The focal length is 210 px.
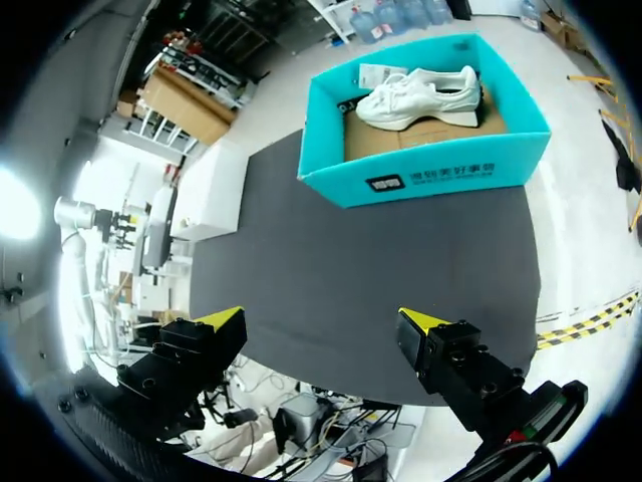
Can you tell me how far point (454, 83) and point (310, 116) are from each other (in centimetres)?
31.7

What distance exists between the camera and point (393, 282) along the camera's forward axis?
371 mm

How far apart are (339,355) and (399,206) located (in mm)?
330

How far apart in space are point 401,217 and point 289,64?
10.943ft

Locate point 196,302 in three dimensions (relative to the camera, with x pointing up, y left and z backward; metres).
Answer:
(-0.291, 0.560, -0.790)

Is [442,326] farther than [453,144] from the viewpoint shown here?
No

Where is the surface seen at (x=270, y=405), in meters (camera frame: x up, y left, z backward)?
(-1.459, 0.454, -1.376)

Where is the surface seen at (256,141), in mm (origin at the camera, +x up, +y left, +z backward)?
(1141, 790, -2265)

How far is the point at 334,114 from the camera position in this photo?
0.462 metres

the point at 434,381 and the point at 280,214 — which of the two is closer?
the point at 434,381

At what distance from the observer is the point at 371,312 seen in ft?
1.252

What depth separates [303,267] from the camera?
0.493 meters

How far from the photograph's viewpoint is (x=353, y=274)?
420mm

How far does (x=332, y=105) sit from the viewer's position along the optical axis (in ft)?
1.516

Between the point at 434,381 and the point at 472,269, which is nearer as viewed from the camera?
the point at 434,381

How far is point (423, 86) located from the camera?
0.286 m

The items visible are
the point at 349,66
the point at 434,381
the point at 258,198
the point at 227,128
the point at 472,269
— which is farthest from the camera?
the point at 227,128

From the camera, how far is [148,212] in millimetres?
2475

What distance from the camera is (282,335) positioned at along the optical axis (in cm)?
48.8

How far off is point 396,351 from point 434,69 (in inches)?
23.41

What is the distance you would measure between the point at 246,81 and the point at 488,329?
399.9 cm

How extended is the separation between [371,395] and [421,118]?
1.967 feet

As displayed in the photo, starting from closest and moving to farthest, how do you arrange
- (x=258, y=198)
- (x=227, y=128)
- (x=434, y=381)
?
(x=434, y=381), (x=258, y=198), (x=227, y=128)
